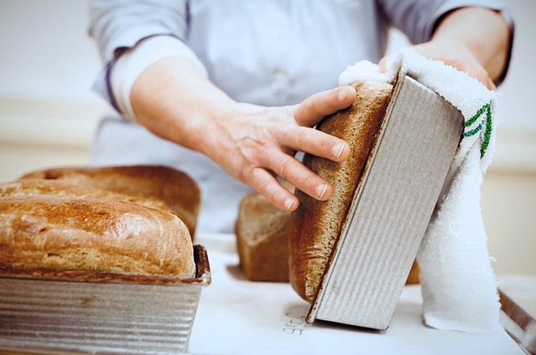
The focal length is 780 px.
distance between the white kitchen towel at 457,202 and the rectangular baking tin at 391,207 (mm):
83
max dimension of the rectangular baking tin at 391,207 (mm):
262
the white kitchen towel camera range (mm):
854
